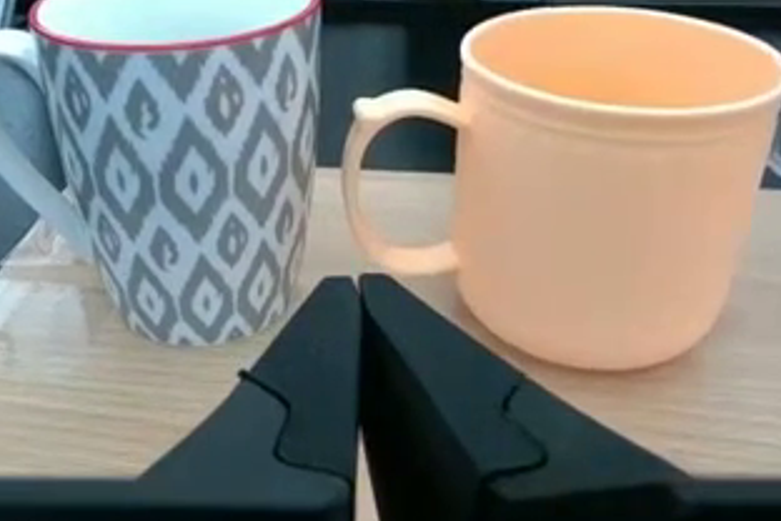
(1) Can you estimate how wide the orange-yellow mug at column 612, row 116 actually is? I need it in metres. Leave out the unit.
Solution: 0.110
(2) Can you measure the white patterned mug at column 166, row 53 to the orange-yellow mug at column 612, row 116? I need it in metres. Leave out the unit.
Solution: 0.108
